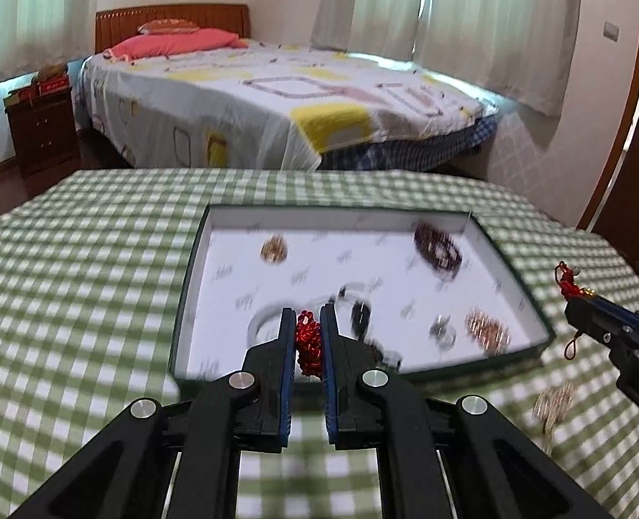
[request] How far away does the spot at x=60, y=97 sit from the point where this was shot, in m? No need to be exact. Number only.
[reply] 1.23
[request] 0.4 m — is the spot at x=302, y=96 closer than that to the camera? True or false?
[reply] False.
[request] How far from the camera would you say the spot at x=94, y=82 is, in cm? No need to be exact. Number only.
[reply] 123
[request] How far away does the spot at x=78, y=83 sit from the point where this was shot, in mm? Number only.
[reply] 1439
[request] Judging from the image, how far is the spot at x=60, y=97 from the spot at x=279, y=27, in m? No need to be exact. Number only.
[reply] 1.73
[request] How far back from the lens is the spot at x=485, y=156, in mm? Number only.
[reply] 1569
